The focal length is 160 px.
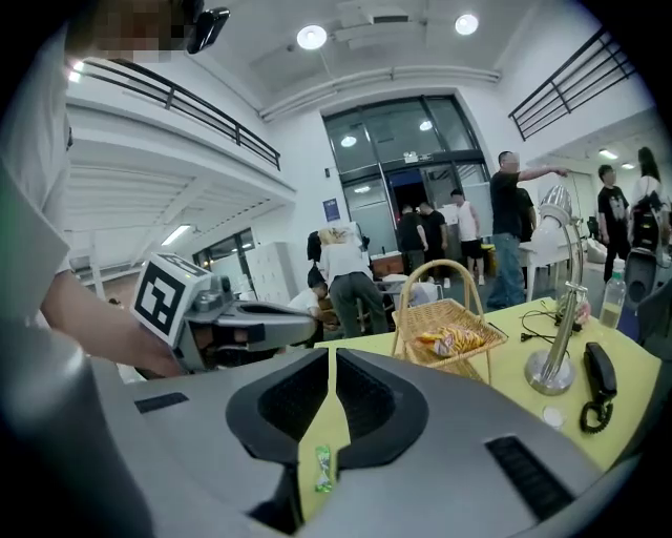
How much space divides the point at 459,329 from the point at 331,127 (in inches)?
174.36

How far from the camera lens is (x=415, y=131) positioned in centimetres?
268.0

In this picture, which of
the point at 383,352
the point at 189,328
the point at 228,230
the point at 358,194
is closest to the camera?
the point at 189,328

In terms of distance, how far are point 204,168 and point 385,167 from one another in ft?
10.46

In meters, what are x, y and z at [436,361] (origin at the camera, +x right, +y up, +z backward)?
(0.160, -0.143, -0.200)

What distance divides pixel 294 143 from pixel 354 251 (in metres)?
3.40

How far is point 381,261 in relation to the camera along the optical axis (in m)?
3.00

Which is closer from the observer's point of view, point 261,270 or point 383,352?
point 383,352

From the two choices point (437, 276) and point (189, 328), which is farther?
point (437, 276)

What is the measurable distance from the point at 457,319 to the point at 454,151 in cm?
424.5

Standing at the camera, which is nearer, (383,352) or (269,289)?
(383,352)

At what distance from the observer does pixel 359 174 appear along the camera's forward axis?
306.4 cm

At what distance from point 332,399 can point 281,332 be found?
390 mm

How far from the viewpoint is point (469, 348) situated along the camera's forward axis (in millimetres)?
183

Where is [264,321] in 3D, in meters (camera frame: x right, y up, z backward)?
(-0.062, -0.046, -0.133)

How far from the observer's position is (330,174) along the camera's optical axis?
9.941ft

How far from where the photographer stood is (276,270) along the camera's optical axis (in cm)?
325.7

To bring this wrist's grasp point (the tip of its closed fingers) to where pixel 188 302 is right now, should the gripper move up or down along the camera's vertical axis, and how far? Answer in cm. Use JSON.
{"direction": "up", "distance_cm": 2.5}

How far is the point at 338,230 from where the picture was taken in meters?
2.91

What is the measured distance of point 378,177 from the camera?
303.5 centimetres

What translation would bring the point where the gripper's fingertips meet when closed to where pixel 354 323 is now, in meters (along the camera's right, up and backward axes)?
(0.183, -0.386, -1.152)

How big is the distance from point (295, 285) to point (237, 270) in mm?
1974

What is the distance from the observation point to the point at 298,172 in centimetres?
314.0

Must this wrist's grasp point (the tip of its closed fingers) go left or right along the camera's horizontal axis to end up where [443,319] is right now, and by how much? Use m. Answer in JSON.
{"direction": "right", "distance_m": 0.267}

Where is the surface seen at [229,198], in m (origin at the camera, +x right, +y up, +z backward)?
(-1.970, 1.364, -2.561)

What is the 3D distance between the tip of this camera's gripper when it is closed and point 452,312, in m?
0.36

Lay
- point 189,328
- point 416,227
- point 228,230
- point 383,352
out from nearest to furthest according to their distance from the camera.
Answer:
point 189,328, point 383,352, point 416,227, point 228,230
